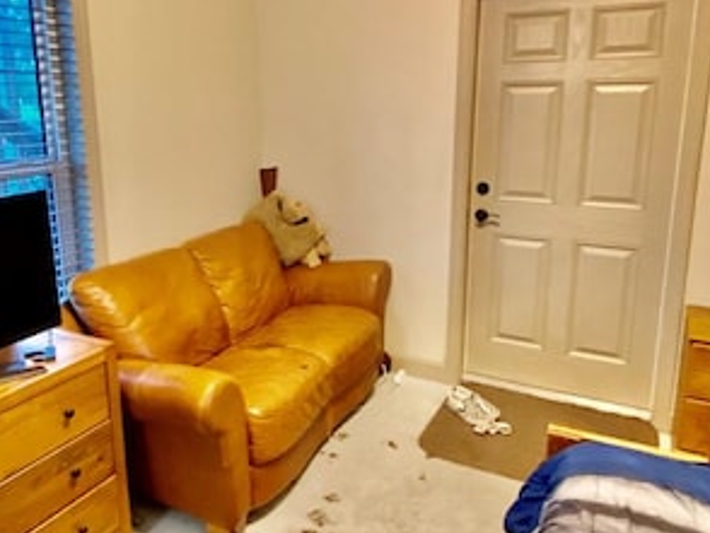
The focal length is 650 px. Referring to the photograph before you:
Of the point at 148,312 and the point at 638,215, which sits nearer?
the point at 148,312

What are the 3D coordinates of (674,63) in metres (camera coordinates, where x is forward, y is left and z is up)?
(2.77, -1.32, 0.86)

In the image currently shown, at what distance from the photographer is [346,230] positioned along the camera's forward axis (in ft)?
11.5

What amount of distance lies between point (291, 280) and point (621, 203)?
1.62 meters

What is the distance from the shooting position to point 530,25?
2973 millimetres

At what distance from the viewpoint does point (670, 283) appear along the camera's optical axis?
2954 millimetres

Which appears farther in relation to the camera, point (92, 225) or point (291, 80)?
point (291, 80)

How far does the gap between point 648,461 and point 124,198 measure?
6.91ft

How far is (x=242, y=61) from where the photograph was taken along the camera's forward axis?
10.8 ft

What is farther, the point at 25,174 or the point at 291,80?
the point at 291,80

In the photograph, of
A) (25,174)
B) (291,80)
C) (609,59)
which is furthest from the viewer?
(291,80)

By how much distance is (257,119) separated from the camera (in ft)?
11.4

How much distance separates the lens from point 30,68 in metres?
2.31

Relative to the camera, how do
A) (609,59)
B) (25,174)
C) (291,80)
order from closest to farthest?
(25,174) → (609,59) → (291,80)

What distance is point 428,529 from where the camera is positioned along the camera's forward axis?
2.40 meters

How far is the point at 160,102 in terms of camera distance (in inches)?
110

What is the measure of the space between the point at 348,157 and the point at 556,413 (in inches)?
63.7

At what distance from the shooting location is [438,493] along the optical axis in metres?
2.60

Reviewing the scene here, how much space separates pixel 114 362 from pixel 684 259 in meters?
2.35

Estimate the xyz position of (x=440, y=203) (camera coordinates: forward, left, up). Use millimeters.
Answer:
(3249, -412, 326)

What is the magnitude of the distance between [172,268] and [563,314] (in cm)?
188

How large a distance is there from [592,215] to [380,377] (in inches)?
52.7

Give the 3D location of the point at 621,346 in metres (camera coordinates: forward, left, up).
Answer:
(3.18, -1.24, -0.36)
